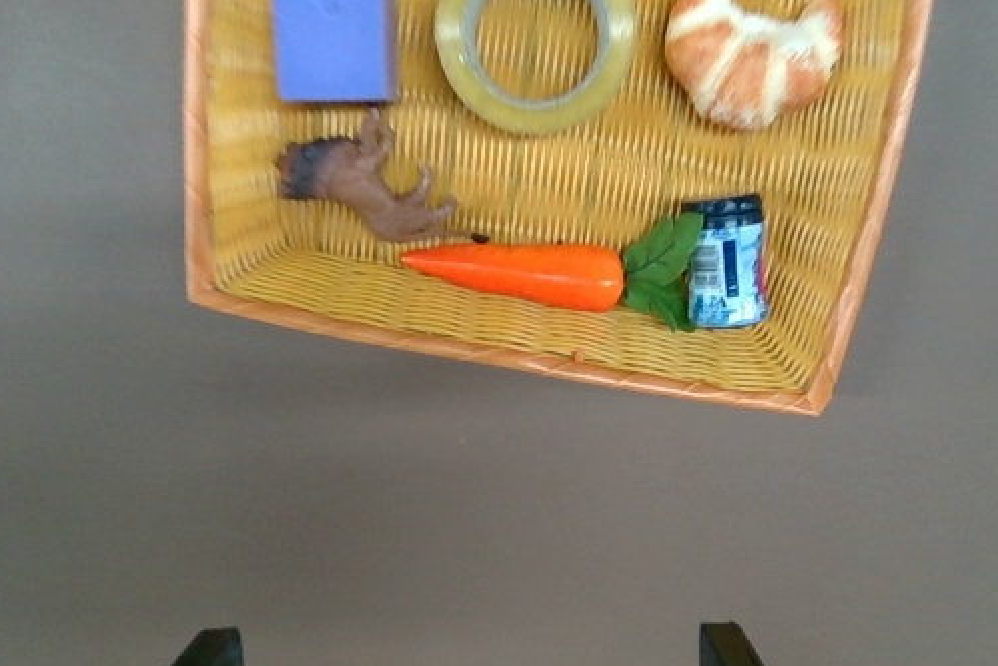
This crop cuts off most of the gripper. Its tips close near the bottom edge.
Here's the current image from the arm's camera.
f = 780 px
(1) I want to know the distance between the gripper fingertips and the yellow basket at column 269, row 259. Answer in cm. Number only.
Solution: 38.4
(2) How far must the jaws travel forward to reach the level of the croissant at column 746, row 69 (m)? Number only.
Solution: 0.289
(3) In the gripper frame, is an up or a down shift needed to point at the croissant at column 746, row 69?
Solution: up
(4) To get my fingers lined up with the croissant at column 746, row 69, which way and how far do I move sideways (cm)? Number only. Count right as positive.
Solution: 13.7
